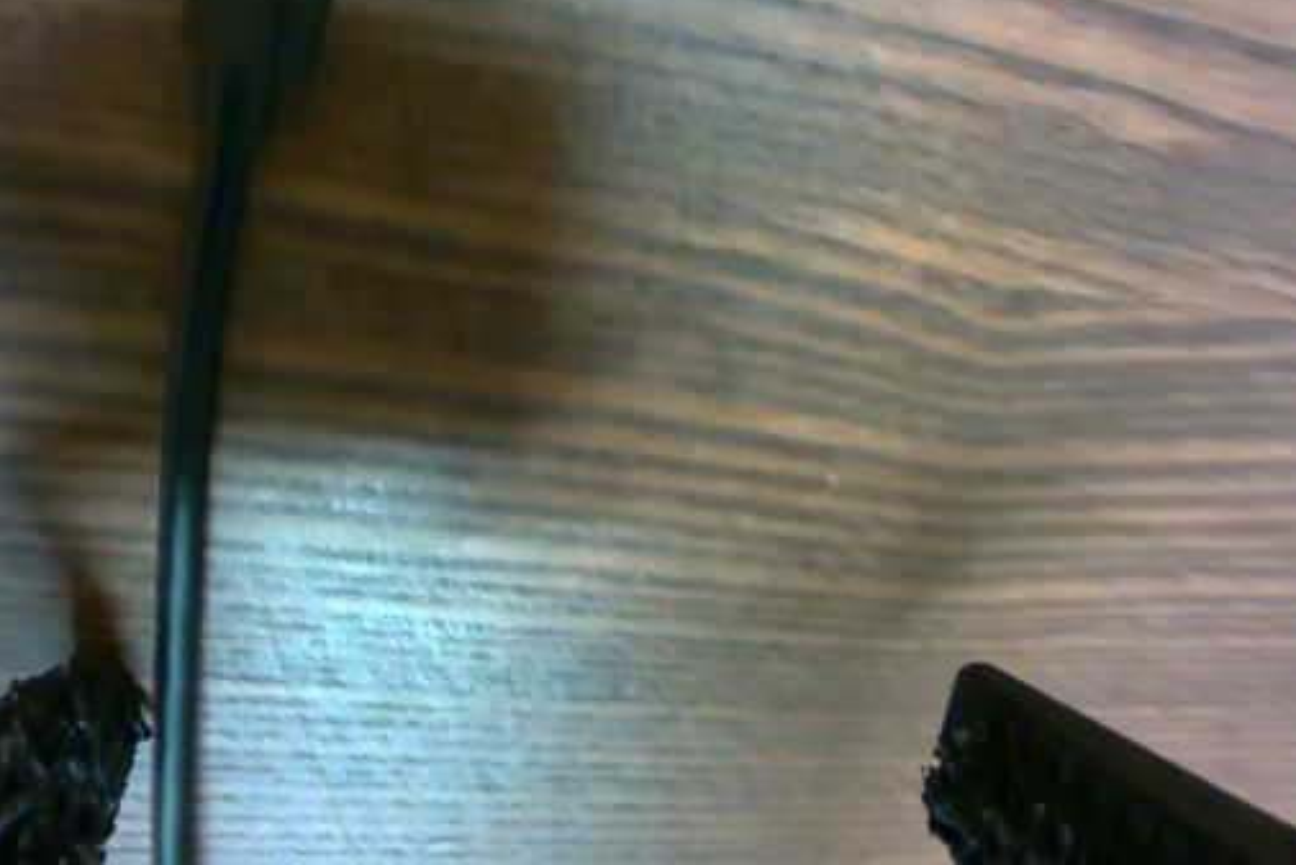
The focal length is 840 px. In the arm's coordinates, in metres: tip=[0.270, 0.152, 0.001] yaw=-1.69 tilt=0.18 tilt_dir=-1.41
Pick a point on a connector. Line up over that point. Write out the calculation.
Connector: at (255, 3)
Spot straight below the gripper: (528, 644)
Offset right in the picture ≈ -0.024 m
Offset up in the picture ≈ 0.073 m
Picture right, in the arm's axes = (cos(yaw), sin(yaw)) = (cos(-1.69), sin(-1.69)) = (-0.119, -0.993)
Picture up, in the arm's axes = (-sin(yaw), cos(yaw)) = (0.993, -0.119)
Move = offset right * picture right + offset up * picture up = -0.024 * (-0.119, -0.993) + 0.073 * (0.993, -0.119) = (0.075, 0.015) m
Goal = tip + move = (0.270, 0.152) + (0.075, 0.015) = (0.345, 0.167) m
Distance to move = sqrt(0.075^2 + 0.015^2) = 0.076 m
Lined up to begin with (within 0.02 m)? 0.076 >= 0.02, so no
